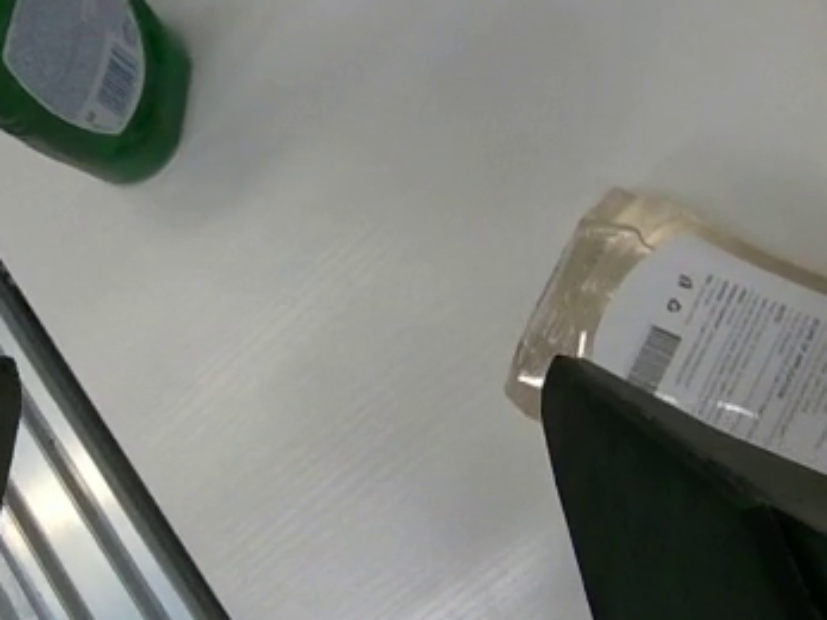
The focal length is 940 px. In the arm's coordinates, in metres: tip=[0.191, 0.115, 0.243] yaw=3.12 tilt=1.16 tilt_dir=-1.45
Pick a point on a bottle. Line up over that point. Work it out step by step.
Bottle: at (32, 27)
Going straight down, the gripper lands at: (482, 457)
Error right in the image ~ -0.140 m
Error up in the image ~ 0.154 m
Image right, in the arm's axes = (cos(yaw), sin(yaw)) = (cos(3.12), sin(3.12)) = (-1.000, 0.022)
Image up, in the arm's axes = (-sin(yaw), cos(yaw)) = (-0.022, -1.000)
Move = error right * image right + error up * image up = -0.140 * (-1.000, 0.022) + 0.154 * (-0.022, -1.000) = (0.137, -0.157) m
Target = tip + move = (0.191, 0.115) + (0.137, -0.157) = (0.328, -0.042) m
Distance to move = sqrt(0.137**2 + (-0.157)**2) = 0.208 m
Lined up to begin with (within 0.02 m)? 0.208 >= 0.02, so no
